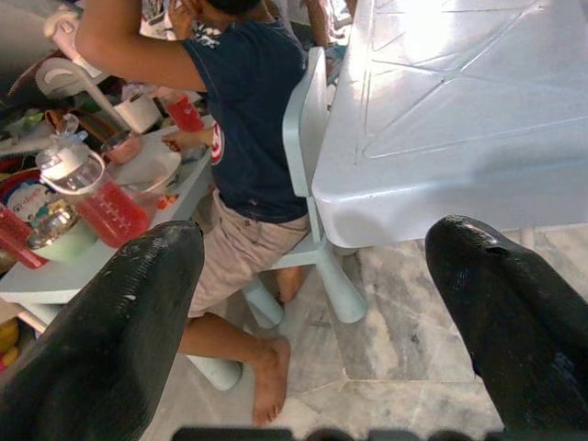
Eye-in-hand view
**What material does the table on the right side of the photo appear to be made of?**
Plastic

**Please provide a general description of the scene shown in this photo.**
A person in a dark shirt and light shorts sits barefoot on a pale chair at a cluttered table holding containers, some with red contents. A mostly empty white table stands on the right, above a floor with a marble-like pattern. Dark gripper fingers extend into the lower part of the view.

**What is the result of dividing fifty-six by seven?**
Fifty-six divided by seven is eight.

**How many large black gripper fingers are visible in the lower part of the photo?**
Two

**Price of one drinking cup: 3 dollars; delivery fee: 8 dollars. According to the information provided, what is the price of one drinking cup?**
The price of one drinking cup is 3 dollars.

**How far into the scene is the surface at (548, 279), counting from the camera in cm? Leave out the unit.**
6.3

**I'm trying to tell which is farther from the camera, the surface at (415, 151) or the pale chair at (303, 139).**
pale chair at (303, 139)

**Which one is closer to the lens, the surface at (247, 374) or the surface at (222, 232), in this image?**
surface at (222, 232)

